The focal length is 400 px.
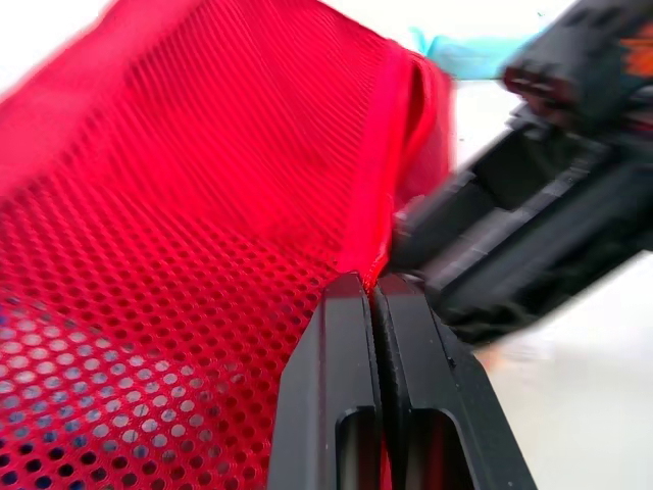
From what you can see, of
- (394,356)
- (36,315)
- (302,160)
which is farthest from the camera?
(302,160)

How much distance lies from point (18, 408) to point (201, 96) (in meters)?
0.109

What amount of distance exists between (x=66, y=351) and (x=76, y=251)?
28 mm

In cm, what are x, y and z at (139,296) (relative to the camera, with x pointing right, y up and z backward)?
(-4.9, -1.3, -10.4)

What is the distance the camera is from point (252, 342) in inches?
3.96

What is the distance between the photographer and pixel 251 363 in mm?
96

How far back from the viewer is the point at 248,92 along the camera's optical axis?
0.152 m

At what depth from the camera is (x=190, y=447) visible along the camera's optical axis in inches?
3.28

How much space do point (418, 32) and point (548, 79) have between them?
0.158 meters

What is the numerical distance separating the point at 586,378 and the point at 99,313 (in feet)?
0.518

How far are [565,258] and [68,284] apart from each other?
0.120m

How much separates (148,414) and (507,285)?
0.275ft

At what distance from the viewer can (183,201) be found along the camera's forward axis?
0.124 metres

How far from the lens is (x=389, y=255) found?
11.6cm

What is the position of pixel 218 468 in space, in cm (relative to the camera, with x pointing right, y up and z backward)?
(-2.2, -4.5, -8.1)

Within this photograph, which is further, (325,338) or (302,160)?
(302,160)

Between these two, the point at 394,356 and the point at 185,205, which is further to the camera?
the point at 185,205

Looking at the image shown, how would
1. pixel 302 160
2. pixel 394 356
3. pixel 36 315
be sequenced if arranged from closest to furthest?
1. pixel 394 356
2. pixel 36 315
3. pixel 302 160

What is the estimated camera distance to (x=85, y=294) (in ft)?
0.330

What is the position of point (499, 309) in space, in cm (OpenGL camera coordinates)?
(4.0, -1.5, -9.3)

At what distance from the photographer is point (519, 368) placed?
14.4 cm

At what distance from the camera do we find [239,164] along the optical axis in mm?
134

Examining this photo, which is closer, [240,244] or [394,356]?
[394,356]
